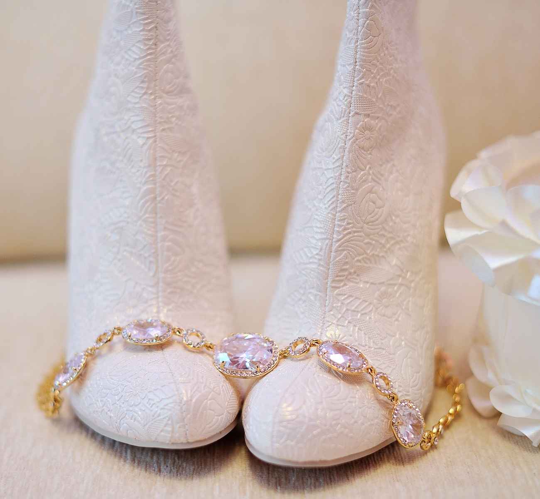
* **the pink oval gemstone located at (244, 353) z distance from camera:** 37 centimeters
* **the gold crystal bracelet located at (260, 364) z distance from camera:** 37 centimeters
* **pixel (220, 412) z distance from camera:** 35 centimeters
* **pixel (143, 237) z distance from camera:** 41 centimeters
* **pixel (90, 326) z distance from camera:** 40 centimeters
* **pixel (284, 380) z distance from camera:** 36 centimeters
